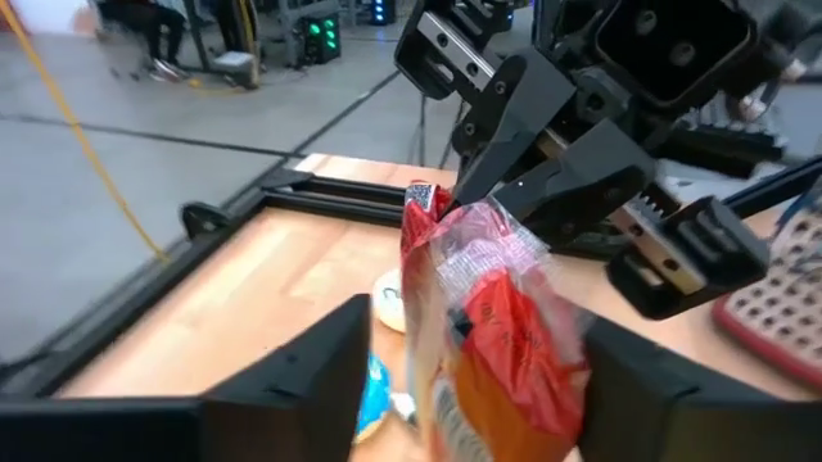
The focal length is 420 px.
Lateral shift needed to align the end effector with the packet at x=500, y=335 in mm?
right: 8
